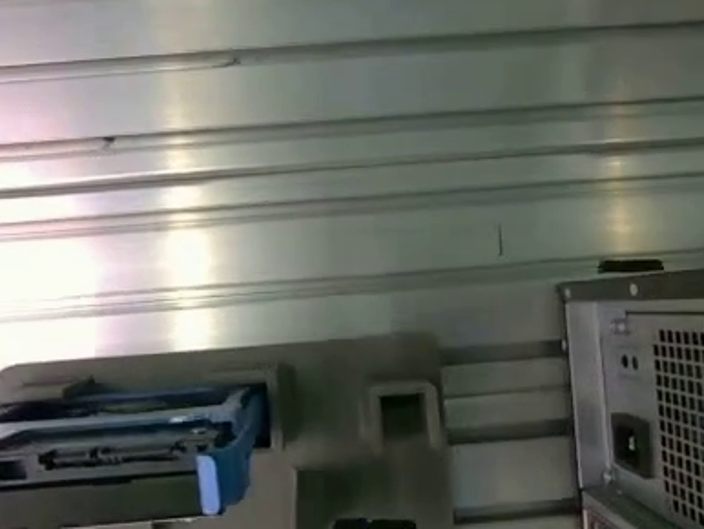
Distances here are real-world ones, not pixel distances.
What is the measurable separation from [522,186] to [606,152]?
0.156ft

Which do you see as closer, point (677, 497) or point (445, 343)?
point (677, 497)

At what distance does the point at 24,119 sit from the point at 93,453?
0.223 metres

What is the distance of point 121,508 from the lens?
20.0 cm

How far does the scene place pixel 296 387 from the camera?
35.4cm

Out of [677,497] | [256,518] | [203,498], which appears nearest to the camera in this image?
[203,498]

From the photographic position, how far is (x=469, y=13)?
37.7 cm

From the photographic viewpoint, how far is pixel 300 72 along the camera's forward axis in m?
0.371

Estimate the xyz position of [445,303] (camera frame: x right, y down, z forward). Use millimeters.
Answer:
(47, 20, 367)

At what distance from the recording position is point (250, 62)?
37.0 centimetres

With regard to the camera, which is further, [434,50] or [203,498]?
[434,50]

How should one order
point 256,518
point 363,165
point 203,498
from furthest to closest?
point 363,165 → point 256,518 → point 203,498

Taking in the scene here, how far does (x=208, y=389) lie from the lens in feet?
1.060

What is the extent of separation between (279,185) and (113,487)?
7.78 inches

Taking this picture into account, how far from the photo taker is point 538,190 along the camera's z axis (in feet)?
1.226

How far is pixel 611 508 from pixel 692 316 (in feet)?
0.347

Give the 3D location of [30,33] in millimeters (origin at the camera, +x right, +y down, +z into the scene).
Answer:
(-165, -118, 364)

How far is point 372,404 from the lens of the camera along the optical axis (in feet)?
1.040

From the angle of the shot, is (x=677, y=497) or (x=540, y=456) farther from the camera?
(x=540, y=456)

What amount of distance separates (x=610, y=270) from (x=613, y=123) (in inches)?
3.01

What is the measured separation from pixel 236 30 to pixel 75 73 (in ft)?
0.279

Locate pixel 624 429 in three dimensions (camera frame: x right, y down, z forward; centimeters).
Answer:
(12.3, 7.5, 33.0)

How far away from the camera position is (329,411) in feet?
1.164
